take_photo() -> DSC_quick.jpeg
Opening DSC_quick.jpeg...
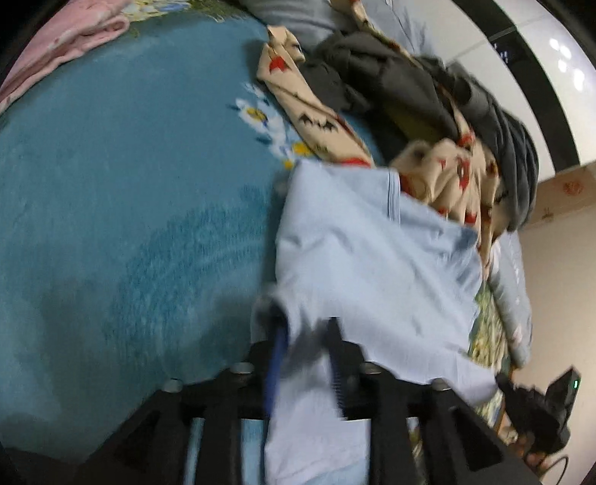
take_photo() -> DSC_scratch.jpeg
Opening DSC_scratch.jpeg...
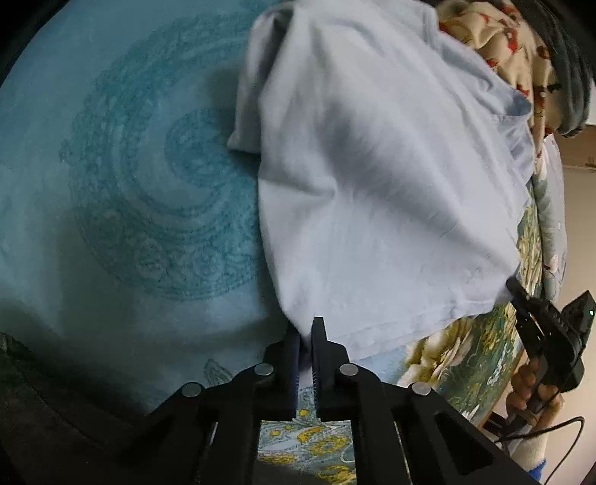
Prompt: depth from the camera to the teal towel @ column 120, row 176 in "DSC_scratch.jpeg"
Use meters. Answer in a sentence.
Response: The distance from the camera to the teal towel @ column 120, row 176 in "DSC_scratch.jpeg" is 0.101 meters.

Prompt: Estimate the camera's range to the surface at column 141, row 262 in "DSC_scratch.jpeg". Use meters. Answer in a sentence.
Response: Looking through the camera, the surface at column 141, row 262 in "DSC_scratch.jpeg" is about 0.110 meters away.

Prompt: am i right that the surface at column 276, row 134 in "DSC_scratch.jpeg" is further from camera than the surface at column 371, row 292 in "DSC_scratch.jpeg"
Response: No.

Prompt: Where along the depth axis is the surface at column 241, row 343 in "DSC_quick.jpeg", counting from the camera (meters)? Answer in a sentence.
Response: The surface at column 241, row 343 in "DSC_quick.jpeg" lies at roughly 0.163 meters from the camera.

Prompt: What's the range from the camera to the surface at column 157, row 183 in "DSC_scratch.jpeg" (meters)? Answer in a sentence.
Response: In camera coordinates, the surface at column 157, row 183 in "DSC_scratch.jpeg" has a depth of 0.110 meters.

